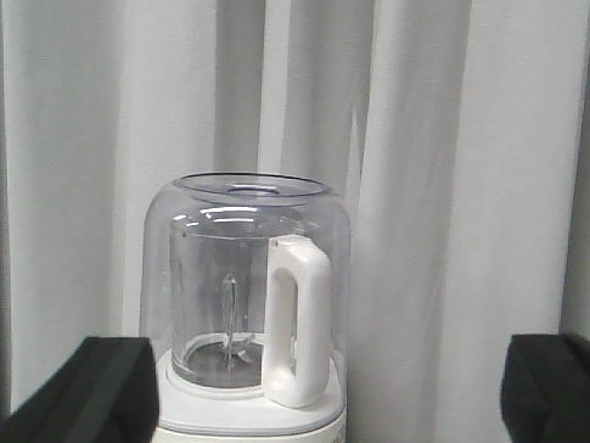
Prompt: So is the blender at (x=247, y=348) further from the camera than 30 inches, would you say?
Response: No.

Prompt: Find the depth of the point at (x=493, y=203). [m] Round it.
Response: Looks like 0.68 metres.

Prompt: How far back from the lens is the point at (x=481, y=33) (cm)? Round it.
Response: That's 64 centimetres.

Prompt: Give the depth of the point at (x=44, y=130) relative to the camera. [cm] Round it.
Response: 65 centimetres from the camera.

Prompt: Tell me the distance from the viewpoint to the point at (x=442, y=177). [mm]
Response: It's 681 millimetres away.

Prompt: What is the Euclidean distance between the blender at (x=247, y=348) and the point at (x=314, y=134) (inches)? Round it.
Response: Looks like 10 inches.

